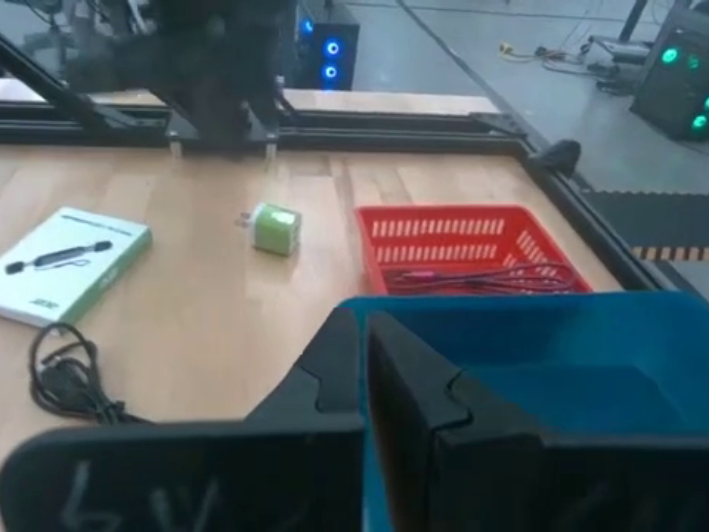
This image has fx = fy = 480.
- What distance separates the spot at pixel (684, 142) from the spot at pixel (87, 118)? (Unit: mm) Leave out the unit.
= 3499
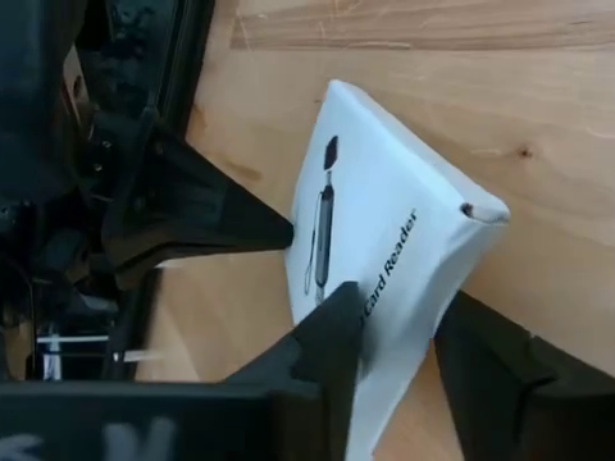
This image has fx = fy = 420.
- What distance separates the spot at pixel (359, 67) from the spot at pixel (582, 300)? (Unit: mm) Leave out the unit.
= 138
